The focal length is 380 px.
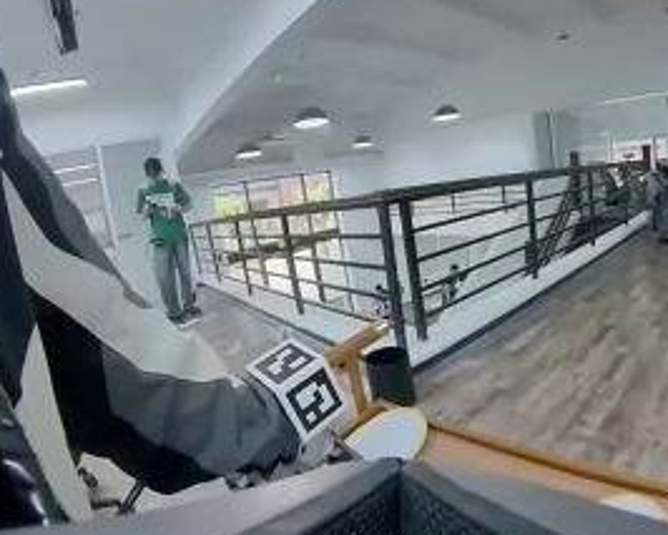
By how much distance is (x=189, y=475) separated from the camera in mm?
316

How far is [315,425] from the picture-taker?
0.378m

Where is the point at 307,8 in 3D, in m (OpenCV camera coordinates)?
(-0.201, -1.518, 2.009)

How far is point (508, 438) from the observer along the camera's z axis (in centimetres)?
132.8

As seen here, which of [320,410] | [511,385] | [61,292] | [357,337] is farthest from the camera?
[511,385]

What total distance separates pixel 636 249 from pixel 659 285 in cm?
136.5

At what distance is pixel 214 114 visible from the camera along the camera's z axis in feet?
13.042

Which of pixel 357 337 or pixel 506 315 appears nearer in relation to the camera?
pixel 357 337

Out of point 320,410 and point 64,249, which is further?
point 320,410

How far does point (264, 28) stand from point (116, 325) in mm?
2868

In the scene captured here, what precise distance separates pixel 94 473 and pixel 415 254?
84.34 inches

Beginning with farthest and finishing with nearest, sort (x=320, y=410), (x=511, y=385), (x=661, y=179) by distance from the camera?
(x=661, y=179) > (x=511, y=385) > (x=320, y=410)

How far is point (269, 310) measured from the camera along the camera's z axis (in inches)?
140.65

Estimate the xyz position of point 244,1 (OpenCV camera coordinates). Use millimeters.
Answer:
(-820, -2222, 2844)

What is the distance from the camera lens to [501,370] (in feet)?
6.048

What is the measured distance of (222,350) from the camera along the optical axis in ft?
9.895

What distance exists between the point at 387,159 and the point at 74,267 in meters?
6.193

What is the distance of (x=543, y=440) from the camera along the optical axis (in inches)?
49.07

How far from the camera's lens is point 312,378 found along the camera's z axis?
384 mm

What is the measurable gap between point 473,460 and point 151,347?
405 mm

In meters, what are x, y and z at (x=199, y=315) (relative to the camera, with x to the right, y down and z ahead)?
(-1.518, 0.528, 4.234)

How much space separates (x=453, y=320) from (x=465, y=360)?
454 mm

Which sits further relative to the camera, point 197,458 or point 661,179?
point 661,179
